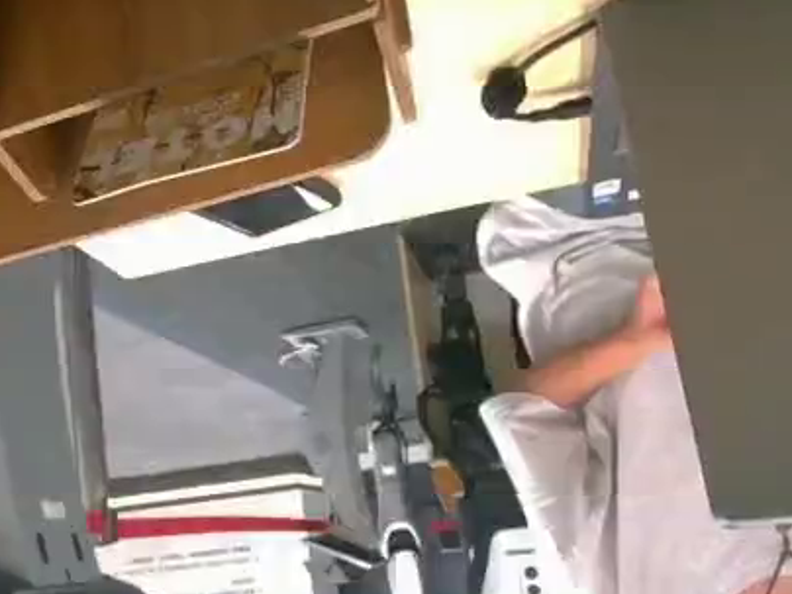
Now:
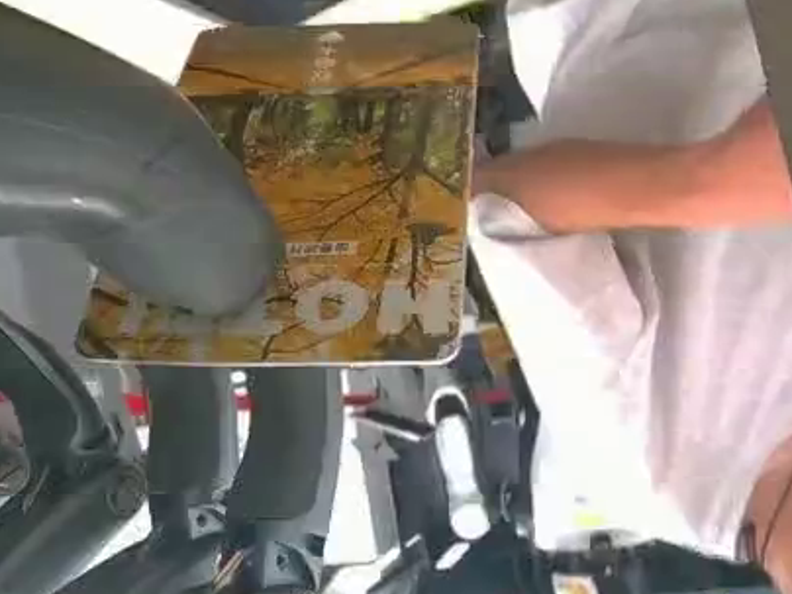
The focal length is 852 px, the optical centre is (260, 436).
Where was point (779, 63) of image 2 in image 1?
[688, 346]
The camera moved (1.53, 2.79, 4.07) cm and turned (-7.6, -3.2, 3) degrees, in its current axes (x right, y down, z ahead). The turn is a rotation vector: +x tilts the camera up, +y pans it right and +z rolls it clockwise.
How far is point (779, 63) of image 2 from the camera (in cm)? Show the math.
In image 1: (688, 346)
Lens distortion: small
With the camera's turn undone = (688, 346) rotated by (7.6, 3.2, -3) degrees = (753, 200)
Shift in y = 200 - 63 = 137 px
Pixels from centre = 200 - 436 = -236 px
Depth = (focal length * move down - pixels from centre * move ahead) / shift = (852 * 2.79 - (-236) * 4.07) / 137 = (2377.08 - (-960.52)) / 137 = 3337.6 / 137 = 24.4 cm
